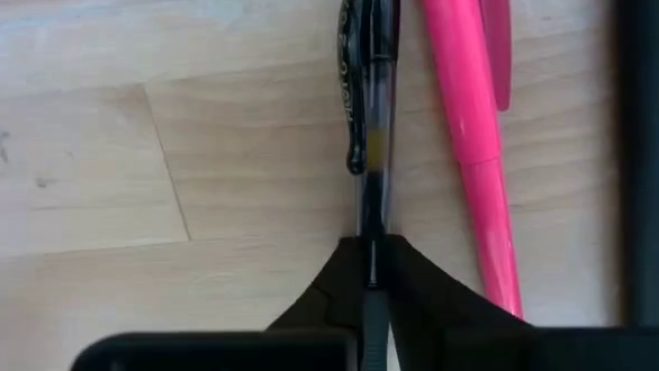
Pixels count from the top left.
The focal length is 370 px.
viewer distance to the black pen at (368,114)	9cm
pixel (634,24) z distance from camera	8cm
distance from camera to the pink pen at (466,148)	9cm
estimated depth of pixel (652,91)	9cm
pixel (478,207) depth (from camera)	9cm
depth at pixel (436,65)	9cm
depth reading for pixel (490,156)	9cm
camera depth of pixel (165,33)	9cm
